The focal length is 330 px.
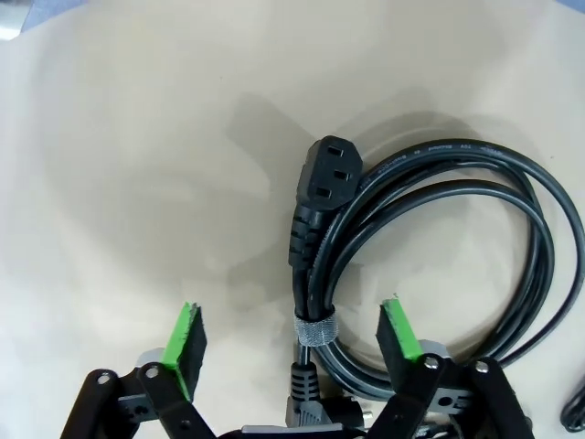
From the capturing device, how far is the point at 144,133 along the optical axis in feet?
0.447

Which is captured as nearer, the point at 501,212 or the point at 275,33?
the point at 275,33

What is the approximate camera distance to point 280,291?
0.158 metres

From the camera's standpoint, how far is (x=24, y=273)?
0.154 meters

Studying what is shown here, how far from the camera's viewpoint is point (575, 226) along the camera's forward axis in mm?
132

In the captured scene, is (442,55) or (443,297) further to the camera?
(443,297)

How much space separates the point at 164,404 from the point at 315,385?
0.309ft

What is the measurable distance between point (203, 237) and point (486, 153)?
5.33 inches

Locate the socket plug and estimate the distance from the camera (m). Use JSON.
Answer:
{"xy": [324, 174], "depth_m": 0.123}

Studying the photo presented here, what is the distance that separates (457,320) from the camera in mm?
167

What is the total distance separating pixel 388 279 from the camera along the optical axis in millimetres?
158

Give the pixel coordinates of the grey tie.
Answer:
(313, 329)

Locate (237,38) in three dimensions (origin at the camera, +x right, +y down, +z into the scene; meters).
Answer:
(-0.024, -0.080, 0.126)

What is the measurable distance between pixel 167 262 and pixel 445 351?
128 millimetres

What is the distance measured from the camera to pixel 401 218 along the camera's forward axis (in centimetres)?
15.0

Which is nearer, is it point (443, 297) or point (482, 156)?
point (482, 156)

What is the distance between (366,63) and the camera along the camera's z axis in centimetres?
13.1

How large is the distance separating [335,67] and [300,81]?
0.017 meters

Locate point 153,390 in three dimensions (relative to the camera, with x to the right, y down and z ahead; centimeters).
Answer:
(-4.2, 4.9, 8.5)
